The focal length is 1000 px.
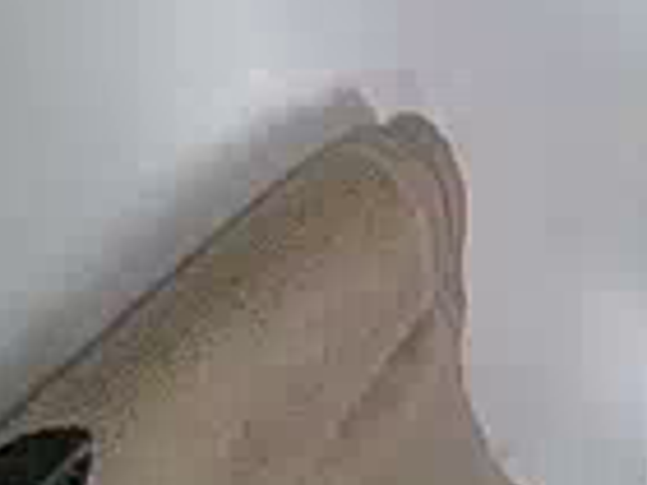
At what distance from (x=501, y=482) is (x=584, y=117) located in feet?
0.578

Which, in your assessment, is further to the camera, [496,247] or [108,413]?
[496,247]

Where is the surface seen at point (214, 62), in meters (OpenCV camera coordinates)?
(-0.028, -0.049, 0.276)

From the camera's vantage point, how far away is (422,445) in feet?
1.274

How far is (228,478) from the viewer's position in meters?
0.299

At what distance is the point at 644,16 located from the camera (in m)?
0.455

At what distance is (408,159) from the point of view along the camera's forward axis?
1.046ft

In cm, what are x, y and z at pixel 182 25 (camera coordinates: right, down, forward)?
(-3.5, -5.6, 26.4)

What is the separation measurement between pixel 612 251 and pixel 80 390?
0.332 metres

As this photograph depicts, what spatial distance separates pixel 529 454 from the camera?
0.525m

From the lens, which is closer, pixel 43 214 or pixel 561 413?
pixel 43 214

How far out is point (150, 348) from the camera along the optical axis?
26.9 cm

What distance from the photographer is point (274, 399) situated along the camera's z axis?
0.983 feet

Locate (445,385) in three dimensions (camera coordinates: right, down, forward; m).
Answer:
(0.049, 0.056, 0.392)

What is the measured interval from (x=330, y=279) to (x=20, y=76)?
105 mm

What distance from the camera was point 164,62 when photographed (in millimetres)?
264

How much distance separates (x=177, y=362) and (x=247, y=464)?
0.049 meters

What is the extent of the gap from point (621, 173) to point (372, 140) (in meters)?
0.227

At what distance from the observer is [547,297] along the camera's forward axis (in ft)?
1.568

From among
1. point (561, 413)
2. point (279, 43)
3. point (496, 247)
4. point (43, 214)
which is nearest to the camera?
point (43, 214)

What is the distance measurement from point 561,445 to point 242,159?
331 mm

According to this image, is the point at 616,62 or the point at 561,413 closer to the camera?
the point at 616,62

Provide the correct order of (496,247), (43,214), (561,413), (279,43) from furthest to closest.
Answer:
(561,413) → (496,247) → (279,43) → (43,214)
